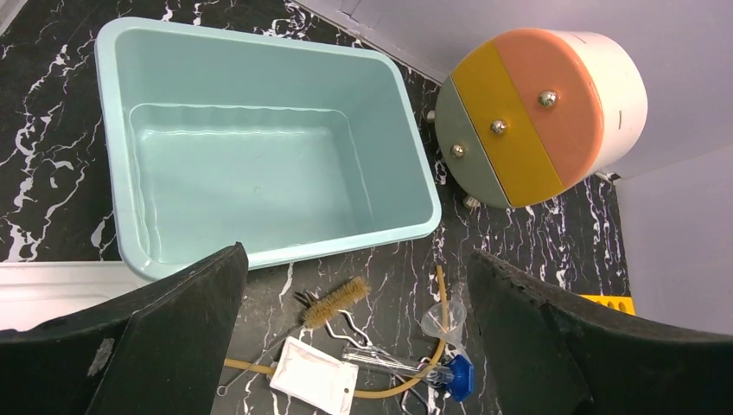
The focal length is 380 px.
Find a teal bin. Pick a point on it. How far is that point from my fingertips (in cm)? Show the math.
Where the fingertips would meet: pixel (353, 255), depth ≈ 14.9 cm
Teal bin: pixel (265, 146), depth ≈ 47.2 cm
Forward = object depth − fingertip depth = 47.2 − 14.9 = 32.3 cm
Right of the fingertips ≈ -11.6 cm
Down from the fingertips ≈ -9.9 cm
Straight-line distance = √(forward² + right² + down²) = √(32.3² + (-11.6)² + (-9.9)²) = 35.7 cm
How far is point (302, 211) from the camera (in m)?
0.473
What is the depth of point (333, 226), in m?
0.487
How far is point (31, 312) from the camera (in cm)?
31.3
